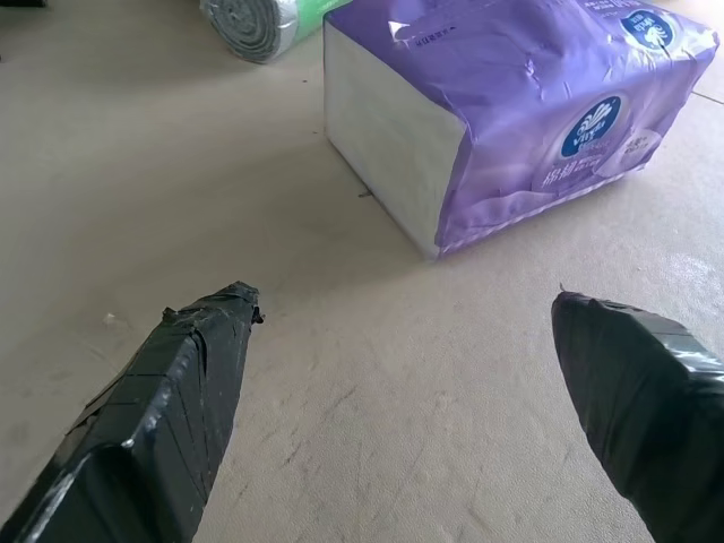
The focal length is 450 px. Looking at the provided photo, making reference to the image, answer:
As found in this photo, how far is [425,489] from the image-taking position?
11.7 centimetres

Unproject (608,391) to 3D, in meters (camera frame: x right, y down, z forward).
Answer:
(0.045, 0.021, 0.078)

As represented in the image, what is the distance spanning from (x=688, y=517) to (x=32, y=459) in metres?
0.148

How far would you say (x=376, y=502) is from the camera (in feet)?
0.377

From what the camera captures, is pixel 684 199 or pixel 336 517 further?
pixel 684 199

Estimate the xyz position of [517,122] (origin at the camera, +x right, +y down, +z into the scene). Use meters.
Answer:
(0.047, -0.043, 0.130)

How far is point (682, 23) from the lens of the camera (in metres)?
0.159

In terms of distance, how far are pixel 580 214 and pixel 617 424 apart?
0.421 ft

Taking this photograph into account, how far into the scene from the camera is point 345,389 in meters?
0.133

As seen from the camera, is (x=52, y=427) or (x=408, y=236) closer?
(x=52, y=427)

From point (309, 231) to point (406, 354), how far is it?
0.062 m

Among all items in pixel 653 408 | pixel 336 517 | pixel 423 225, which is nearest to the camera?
pixel 653 408

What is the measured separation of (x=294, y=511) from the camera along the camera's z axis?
0.113 m

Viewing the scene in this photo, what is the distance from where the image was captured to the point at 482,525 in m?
0.112

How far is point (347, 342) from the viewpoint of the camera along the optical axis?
0.471 ft

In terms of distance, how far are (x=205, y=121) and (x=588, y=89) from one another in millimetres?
164

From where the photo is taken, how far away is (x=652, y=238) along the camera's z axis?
0.177 meters

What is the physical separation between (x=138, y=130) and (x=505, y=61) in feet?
0.535

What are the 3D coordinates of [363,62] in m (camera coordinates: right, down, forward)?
(0.003, -0.073, 0.156)

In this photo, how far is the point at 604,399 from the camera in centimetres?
7.9

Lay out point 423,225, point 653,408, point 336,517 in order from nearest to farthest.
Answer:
point 653,408
point 336,517
point 423,225

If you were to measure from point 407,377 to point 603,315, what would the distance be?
6.8 centimetres
